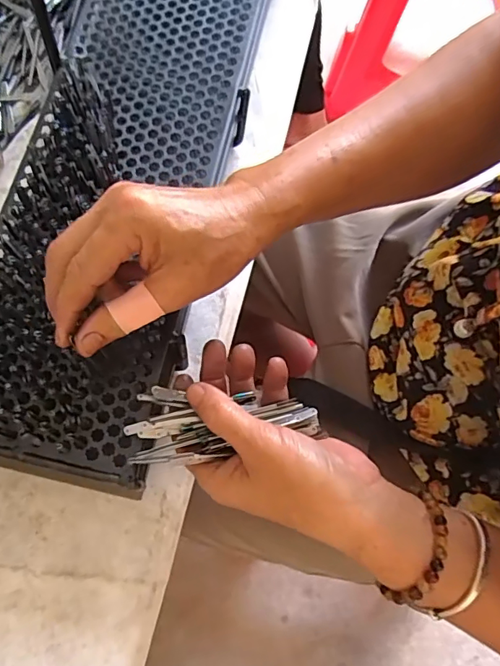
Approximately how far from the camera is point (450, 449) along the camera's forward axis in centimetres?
33.7

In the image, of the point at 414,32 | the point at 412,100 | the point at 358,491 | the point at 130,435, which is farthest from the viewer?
the point at 414,32

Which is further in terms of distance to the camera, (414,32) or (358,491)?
(414,32)

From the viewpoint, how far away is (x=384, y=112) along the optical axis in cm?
32.2

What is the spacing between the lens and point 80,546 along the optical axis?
0.318 metres

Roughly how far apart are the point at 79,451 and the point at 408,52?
142.9 cm

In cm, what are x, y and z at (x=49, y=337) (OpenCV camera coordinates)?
(-13.1, 0.5, 30.4)

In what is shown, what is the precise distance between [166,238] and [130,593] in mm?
233

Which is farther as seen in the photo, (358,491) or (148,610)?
(148,610)

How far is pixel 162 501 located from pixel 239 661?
667 millimetres

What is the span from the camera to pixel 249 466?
25.8 cm

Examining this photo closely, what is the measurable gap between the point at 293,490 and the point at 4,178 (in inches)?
14.26

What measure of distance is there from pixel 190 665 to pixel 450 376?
75.1 cm

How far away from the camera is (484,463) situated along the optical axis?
0.324m

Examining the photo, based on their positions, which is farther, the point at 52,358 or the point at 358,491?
the point at 52,358

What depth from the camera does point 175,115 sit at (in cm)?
38.6

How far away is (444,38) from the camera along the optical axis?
1395 mm

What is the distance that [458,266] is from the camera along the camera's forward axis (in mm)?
358

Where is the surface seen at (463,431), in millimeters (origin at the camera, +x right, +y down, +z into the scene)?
(138, 69, 343)

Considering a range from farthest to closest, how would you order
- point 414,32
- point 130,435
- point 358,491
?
point 414,32 > point 130,435 > point 358,491

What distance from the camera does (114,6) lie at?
42.2 centimetres

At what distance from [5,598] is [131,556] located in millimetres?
89

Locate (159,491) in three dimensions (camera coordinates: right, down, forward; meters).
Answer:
(-0.066, 0.116, 0.337)
